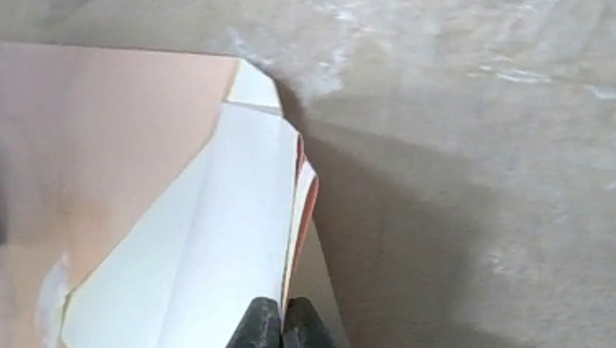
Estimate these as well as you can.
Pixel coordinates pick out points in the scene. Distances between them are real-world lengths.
Euclidean the spot at (x=225, y=187)–the spot at (x=539, y=238) = 77 millimeters
farther from lens, the spot at (x=539, y=238) or the spot at (x=189, y=206) = the spot at (x=189, y=206)
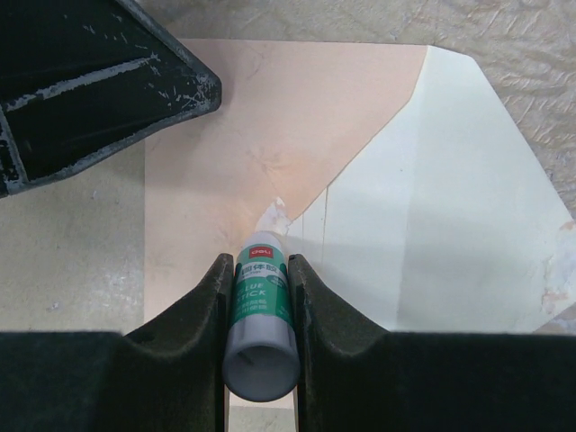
Euclidean the spot at (x=351, y=211)–the spot at (x=193, y=219) = 67 millimeters
farther from lens, the spot at (x=391, y=383) or the spot at (x=372, y=198) = the spot at (x=372, y=198)
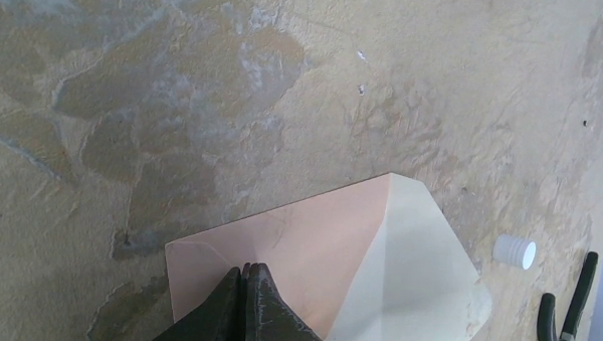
Euclidean the spot at (x=466, y=118)–the spot at (x=279, y=102) = 136 millimeters
farther from lens, the spot at (x=466, y=118) or the spot at (x=366, y=111) = the spot at (x=466, y=118)
